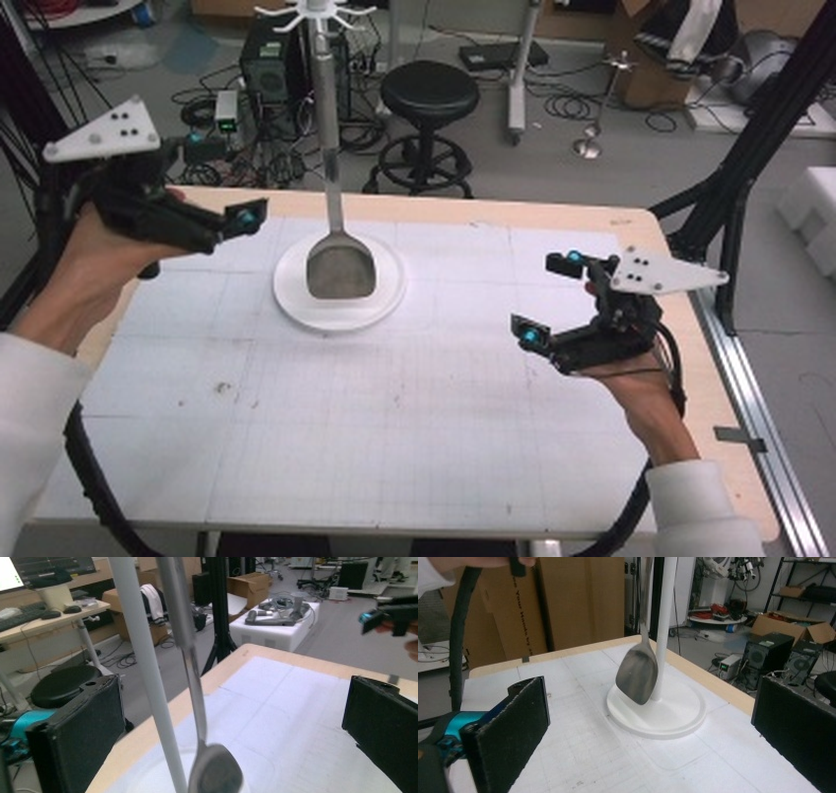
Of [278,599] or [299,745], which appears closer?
[299,745]

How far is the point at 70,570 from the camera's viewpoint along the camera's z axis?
151.3 centimetres

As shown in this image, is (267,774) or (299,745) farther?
(299,745)

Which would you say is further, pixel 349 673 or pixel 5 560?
pixel 5 560

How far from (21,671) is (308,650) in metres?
2.516

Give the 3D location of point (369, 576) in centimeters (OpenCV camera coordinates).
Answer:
(222.9, -137.0, 313.5)

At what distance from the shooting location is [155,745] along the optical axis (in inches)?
18.99

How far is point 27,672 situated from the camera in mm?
2039

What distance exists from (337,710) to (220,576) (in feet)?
3.732

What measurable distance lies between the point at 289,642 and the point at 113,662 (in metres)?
1.553

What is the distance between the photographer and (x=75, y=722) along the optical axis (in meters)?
0.063

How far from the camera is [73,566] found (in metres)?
1.521

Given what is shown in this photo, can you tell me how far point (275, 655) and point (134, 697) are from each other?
1187 mm

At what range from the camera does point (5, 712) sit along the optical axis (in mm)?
1588

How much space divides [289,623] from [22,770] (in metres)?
2.110

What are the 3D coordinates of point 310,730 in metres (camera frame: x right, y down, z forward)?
(0.208, 0.115, 0.471)

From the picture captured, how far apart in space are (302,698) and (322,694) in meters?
0.052

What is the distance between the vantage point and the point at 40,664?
2059 millimetres

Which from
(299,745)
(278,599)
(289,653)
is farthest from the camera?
(278,599)

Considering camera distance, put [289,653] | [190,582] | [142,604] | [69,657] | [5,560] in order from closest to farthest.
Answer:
[142,604] → [289,653] → [5,560] → [69,657] → [190,582]

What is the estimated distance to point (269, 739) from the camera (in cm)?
46.4

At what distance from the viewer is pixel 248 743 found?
0.460 meters

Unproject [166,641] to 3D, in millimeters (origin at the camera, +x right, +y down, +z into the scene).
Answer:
(-432, -351, 2377)
